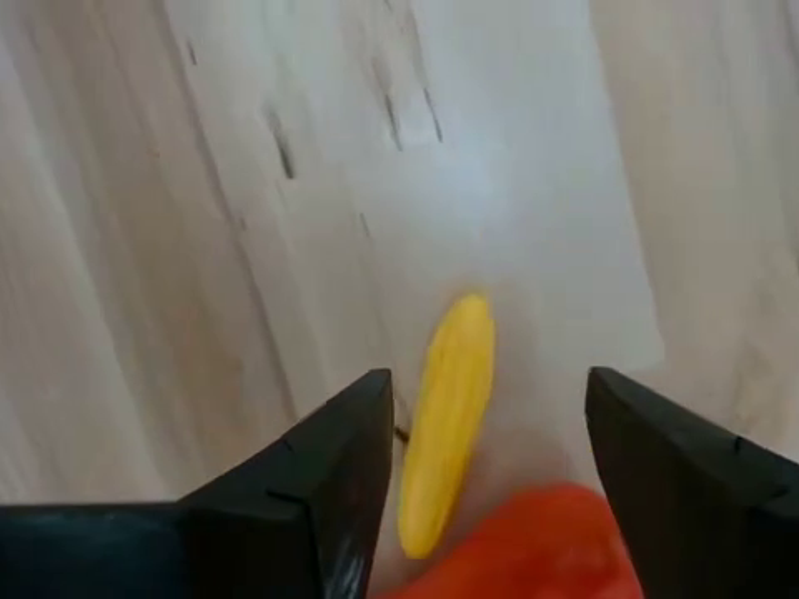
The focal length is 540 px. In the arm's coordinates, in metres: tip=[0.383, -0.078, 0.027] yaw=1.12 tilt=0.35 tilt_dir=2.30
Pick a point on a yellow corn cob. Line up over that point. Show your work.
Yellow corn cob: pixel (456, 376)
Where the gripper would land: (472, 379)
Error right in the picture ≈ -0.004 m
Error up in the picture ≈ 0.000 m
Picture right, in the arm's axes = (cos(yaw), sin(yaw)) = (cos(1.12), sin(1.12)) = (0.436, 0.900)
Picture up, in the arm's axes = (-sin(yaw), cos(yaw)) = (-0.900, 0.436)
Move = error right × picture right + error up × picture up = -0.004 × (0.436, 0.900) + 0.000 × (-0.900, 0.436) = (-0.002, -0.004) m
Goal = tip + move = (0.383, -0.078) + (-0.002, -0.004) = (0.381, -0.082) m
Distance to move = √((-0.002)² + (-0.004)²) = 0.004 m
Lined up before moving (within 0.02 m)? 0.004 < 0.02, so yes
